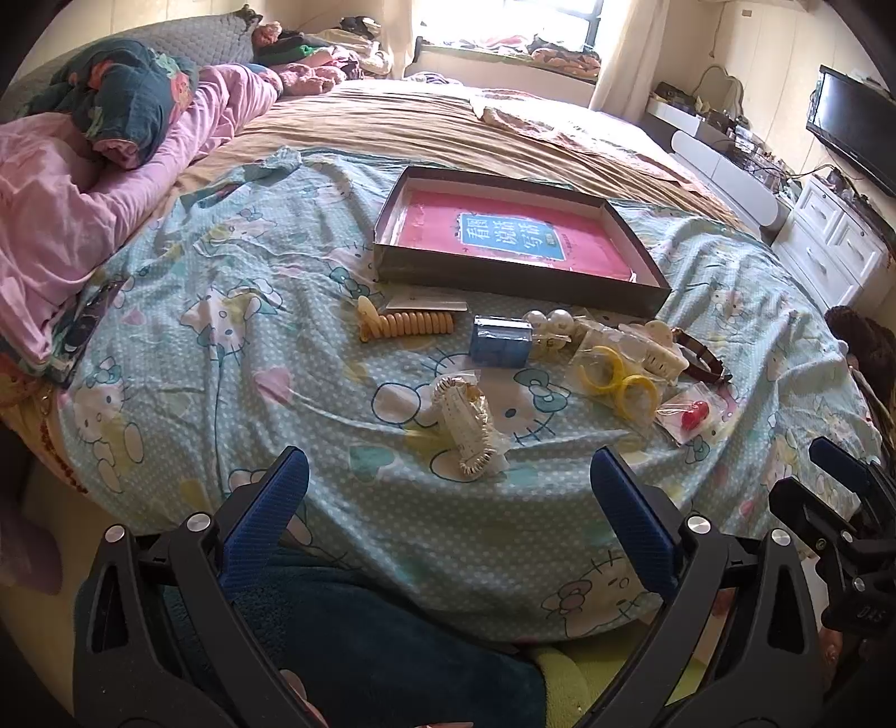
more remote of the blue label at (x=508, y=233) and the blue box at (x=502, y=342):
blue label
range to the shallow dark-rimmed box at (x=449, y=228) (mm):
378
the blue label at (x=508, y=233) to the shallow dark-rimmed box at (x=449, y=228) straight line (mm):
70
